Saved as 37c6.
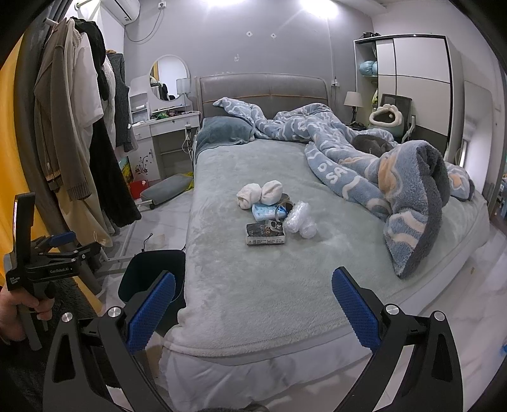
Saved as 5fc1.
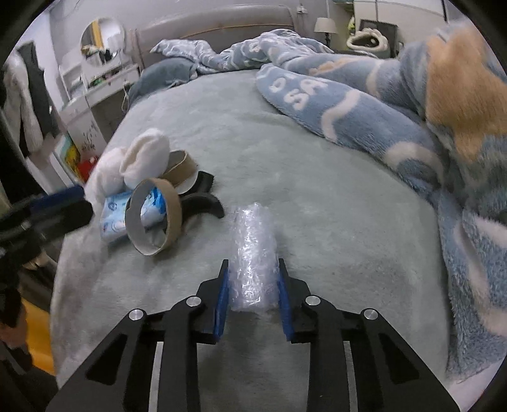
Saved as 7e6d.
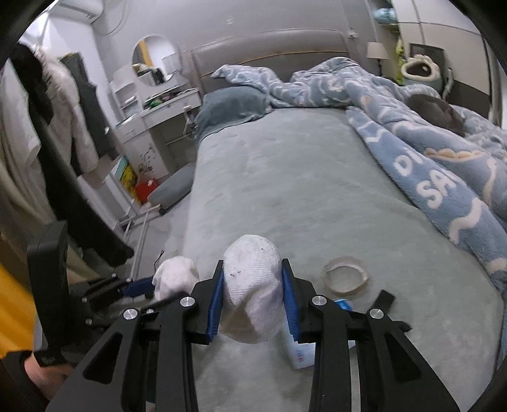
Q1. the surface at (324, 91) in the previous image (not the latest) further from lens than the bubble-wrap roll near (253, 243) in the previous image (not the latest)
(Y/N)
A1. Y.

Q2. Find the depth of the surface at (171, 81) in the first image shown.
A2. Approx. 155 centimetres.

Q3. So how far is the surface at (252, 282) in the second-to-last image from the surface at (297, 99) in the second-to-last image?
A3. Approx. 25 centimetres.

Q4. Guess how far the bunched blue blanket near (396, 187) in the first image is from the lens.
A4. Approx. 29 centimetres.

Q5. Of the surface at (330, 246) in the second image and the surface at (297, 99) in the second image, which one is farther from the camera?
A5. The surface at (297, 99) in the second image.

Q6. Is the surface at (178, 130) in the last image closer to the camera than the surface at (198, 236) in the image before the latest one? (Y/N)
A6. N.

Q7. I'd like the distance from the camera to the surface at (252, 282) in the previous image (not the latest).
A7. Approx. 9 centimetres.

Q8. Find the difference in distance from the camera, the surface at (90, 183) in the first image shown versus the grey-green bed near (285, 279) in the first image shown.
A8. Approx. 24 centimetres.

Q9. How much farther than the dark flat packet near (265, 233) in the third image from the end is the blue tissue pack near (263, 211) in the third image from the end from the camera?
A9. Approx. 8 centimetres.

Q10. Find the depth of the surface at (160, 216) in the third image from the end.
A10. Approx. 133 centimetres.

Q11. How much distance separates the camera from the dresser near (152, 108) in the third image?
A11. Approx. 122 centimetres.

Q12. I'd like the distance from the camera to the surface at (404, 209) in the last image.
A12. Approx. 24 centimetres.

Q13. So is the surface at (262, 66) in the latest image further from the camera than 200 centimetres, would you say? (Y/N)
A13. N.

